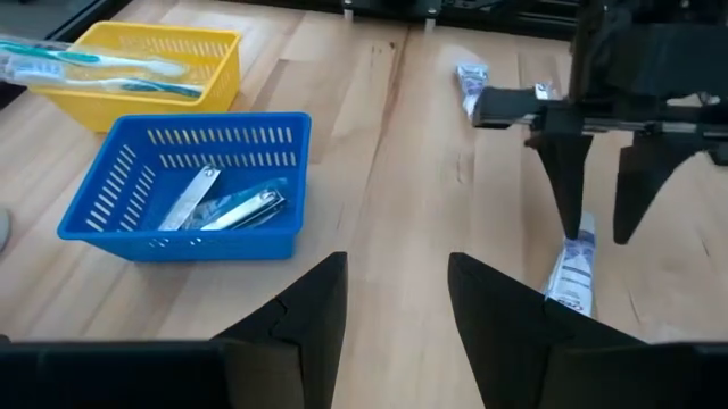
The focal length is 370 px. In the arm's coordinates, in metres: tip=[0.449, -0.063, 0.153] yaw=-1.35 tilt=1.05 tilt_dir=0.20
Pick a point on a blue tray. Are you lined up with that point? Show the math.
Blue tray: at (114, 186)
Where the gripper would land if lowered straight down: (375, 397)
Offset right in the image ≈ -0.195 m
Offset up in the image ≈ 0.132 m
Image right, in the arm's axes = (cos(yaw), sin(yaw)) = (cos(-1.35), sin(-1.35)) = (0.219, -0.976)
Image up, in the arm's axes = (-sin(yaw), cos(yaw)) = (0.976, 0.219)
Move = offset right · image right + offset up · image up = -0.195 · (0.219, -0.976) + 0.132 · (0.976, 0.219) = (0.086, 0.219) m
Goal = tip + move = (0.449, -0.063) + (0.086, 0.219) = (0.535, 0.156) m
Length of the move = √(0.086² + 0.219²) = 0.235 m
Lined up (within 0.02 m)? 0.235 ≥ 0.02, so no
